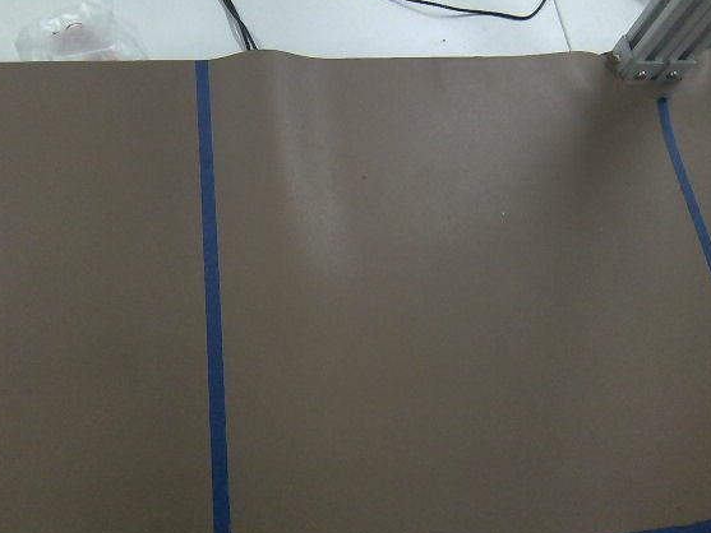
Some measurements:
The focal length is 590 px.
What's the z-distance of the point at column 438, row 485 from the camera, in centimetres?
38.8cm
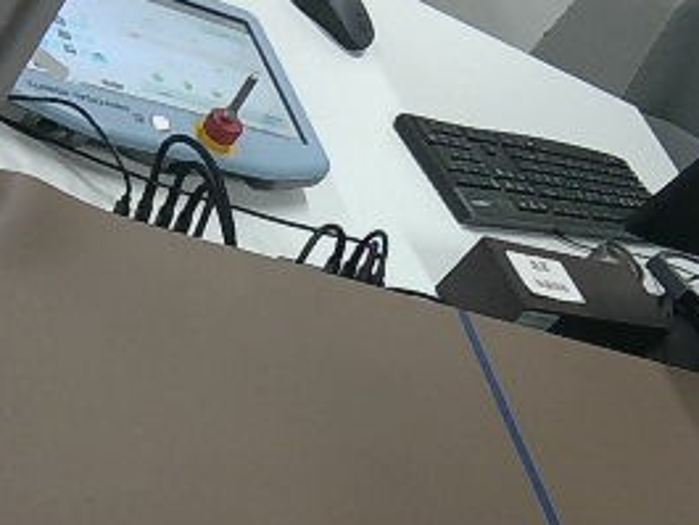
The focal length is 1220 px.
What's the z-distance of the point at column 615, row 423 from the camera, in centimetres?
86.9cm
